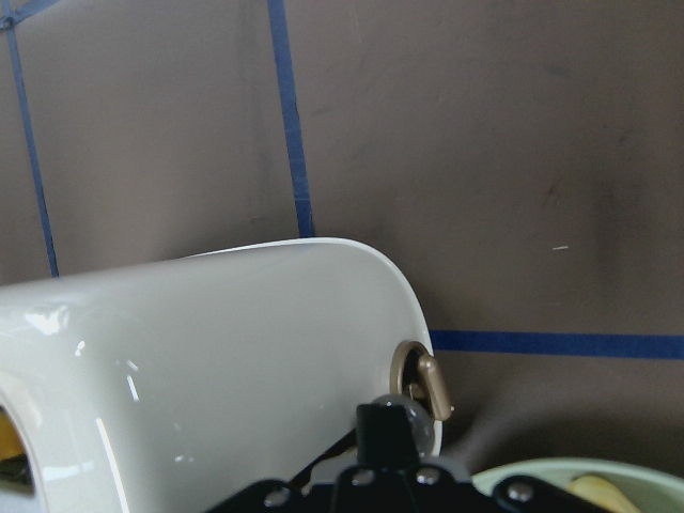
the spot at pixel (206, 212) depth: 30.3 centimeters
the spot at pixel (123, 235) distance from viewpoint: 34.5 centimeters
more distant: the spot at pixel (342, 451) or the spot at pixel (201, 218): the spot at pixel (201, 218)
the spot at pixel (47, 354) or the spot at pixel (29, 186) farther away: the spot at pixel (29, 186)
est. distance the spot at pixel (29, 186) to the spot at pixel (206, 212): 19.1 centimeters
depth to the spot at pixel (175, 456): 12.2 centimeters
spatial distance the spot at pixel (123, 235) to the spot at pixel (201, 218): 7.7 centimeters
